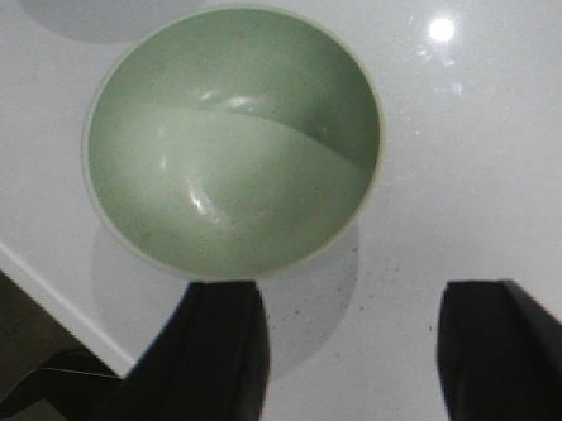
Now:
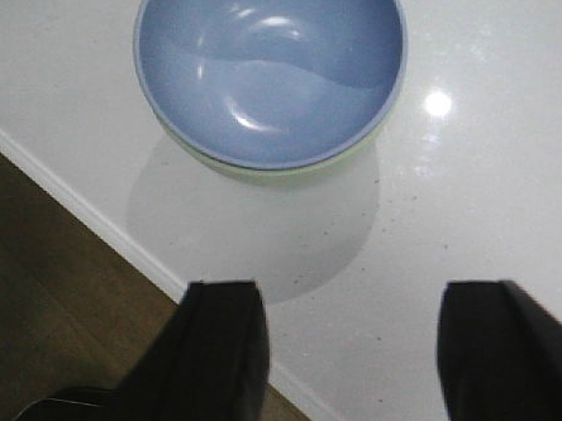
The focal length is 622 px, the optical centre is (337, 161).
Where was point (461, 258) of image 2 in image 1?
hidden
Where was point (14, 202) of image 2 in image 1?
hidden
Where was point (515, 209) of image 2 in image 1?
hidden
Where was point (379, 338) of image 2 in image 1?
out of view
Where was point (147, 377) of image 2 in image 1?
on the gripper
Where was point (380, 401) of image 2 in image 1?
out of view
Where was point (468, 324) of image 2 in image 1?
on the gripper
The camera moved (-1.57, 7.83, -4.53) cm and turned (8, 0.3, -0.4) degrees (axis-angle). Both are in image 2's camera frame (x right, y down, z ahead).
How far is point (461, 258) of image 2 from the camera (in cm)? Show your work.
Match in image 1: hidden, so can't triangulate
Estimated depth: about 33.6 cm
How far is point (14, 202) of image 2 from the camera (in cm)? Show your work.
Match in image 1: hidden, so can't triangulate
Estimated depth: about 118.2 cm
